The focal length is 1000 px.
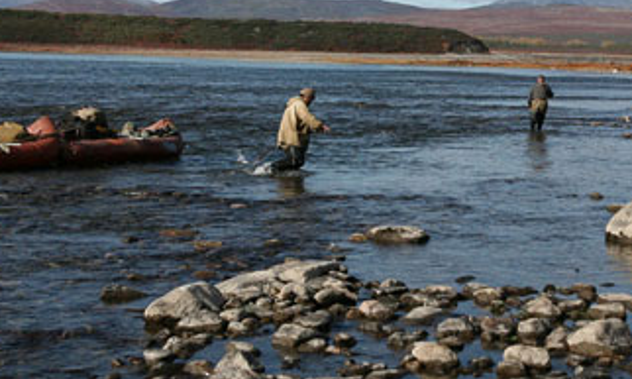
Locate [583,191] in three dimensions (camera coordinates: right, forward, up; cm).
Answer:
(576, 2114, -5)

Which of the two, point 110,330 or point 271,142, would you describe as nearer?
point 110,330

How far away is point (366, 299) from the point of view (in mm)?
11695

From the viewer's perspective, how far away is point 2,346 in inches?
402

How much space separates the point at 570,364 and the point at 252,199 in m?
11.4

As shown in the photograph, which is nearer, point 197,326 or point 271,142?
point 197,326

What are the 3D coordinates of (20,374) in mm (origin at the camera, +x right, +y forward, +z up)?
(-2657, 9353, -1666)

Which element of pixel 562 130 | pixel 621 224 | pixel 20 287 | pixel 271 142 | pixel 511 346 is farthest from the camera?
pixel 562 130

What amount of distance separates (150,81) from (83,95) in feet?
55.2

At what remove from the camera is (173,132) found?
26641mm

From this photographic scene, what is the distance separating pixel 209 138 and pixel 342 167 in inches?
322

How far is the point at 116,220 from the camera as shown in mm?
17517

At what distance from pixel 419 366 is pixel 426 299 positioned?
91.1 inches

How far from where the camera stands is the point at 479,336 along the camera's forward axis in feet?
33.7

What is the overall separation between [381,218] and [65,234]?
17.6ft

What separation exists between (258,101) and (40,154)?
94.0ft

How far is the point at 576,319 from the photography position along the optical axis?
10791mm

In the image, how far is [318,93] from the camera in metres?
59.3

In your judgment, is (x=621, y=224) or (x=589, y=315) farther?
(x=621, y=224)

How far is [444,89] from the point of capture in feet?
225

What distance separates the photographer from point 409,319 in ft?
35.7

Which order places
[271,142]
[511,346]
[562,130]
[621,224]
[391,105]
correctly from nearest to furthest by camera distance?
[511,346] < [621,224] < [271,142] < [562,130] < [391,105]

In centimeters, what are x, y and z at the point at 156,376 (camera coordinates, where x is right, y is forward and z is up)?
(-143, 921, -168)
